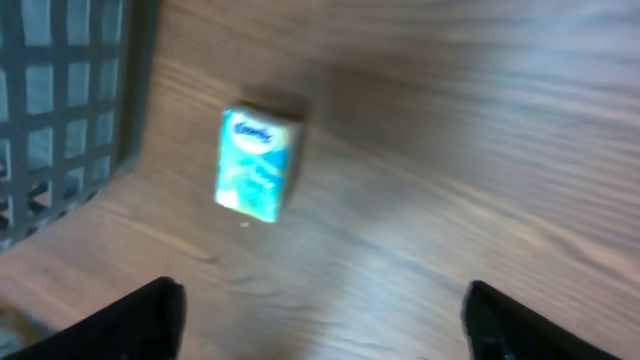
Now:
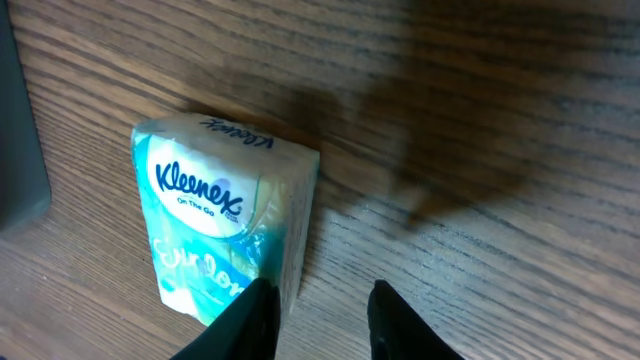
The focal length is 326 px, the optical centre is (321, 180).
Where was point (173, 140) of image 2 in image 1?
[243, 112]
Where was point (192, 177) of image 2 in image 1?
[250, 128]
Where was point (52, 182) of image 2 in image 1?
[144, 145]
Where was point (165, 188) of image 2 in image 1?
[236, 133]
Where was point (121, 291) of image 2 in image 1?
[170, 221]
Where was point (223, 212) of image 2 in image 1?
[263, 142]
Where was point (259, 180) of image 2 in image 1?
[278, 128]
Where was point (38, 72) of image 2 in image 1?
[157, 83]
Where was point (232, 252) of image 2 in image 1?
[264, 161]
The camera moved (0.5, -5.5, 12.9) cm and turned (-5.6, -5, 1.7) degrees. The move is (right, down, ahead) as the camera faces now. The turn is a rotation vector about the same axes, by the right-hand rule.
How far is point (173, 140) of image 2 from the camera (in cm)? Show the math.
Same point in image 1: (243, 112)
Lens distortion: small
With the camera's turn undone = (243, 112) rotated by (5.6, 5, -1.7) degrees = (269, 81)
Parallax in x = 269 − 173 = 96 px
Pixels from centre = 269 − 321 = -52 px
Depth = (focal length × move right − pixels from centre × move ahead) / parallax = (326 × 0.5 − (-52) × 12.9) / 96 = (163 − (-670.8)) / 96 = 833.8 / 96 = 8.7 cm
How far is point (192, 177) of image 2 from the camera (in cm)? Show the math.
Same point in image 1: (250, 128)
Lens distortion: small
With the camera's turn undone = (250, 128) rotated by (5.6, 5, -1.7) degrees = (276, 97)
Parallax in x = 276 − 192 = 84 px
Pixels from centre = 276 − 321 = -45 px
Depth = (focal length × move right − pixels from centre × move ahead) / parallax = (326 × 0.5 − (-45) × 12.9) / 84 = (163 − (-580.5)) / 84 = 743.5 / 84 = 8.9 cm
